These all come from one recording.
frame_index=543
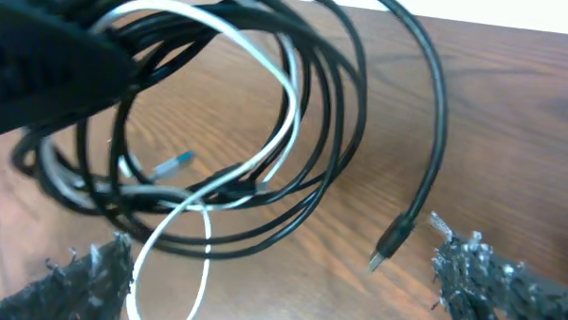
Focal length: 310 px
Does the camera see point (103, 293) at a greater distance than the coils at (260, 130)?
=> nope
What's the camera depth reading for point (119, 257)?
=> about 3.6 in
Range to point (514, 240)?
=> about 9.9 in
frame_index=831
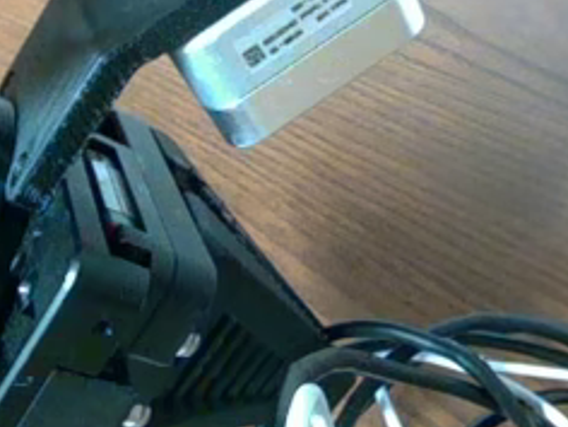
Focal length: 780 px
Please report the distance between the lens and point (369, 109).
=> about 15.2 in
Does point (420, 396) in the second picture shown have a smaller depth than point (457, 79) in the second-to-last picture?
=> yep
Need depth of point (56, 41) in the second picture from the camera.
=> about 5.8 in
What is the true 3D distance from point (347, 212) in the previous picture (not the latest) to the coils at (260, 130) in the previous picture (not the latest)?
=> about 6.3 in
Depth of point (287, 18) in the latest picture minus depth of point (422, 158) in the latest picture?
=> about -8.8 in
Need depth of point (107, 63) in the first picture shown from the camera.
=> about 3.6 in
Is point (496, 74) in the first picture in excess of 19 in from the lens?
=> nope
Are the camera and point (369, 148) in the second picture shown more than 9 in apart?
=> yep
